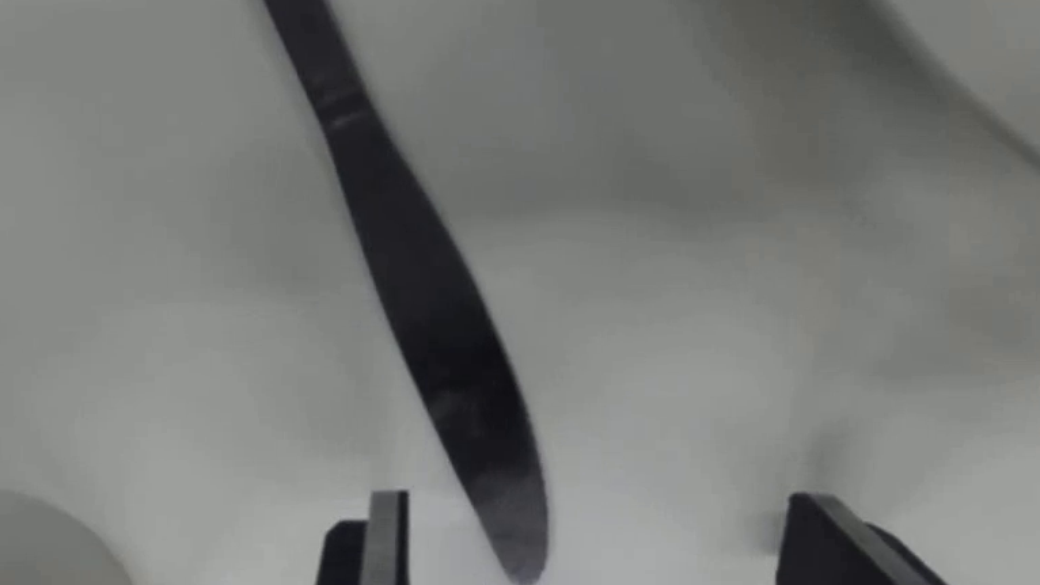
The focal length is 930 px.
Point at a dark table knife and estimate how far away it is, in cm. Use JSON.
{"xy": [429, 281], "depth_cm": 16.1}
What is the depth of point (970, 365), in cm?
15.5
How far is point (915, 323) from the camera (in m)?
0.154
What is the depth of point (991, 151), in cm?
14.5
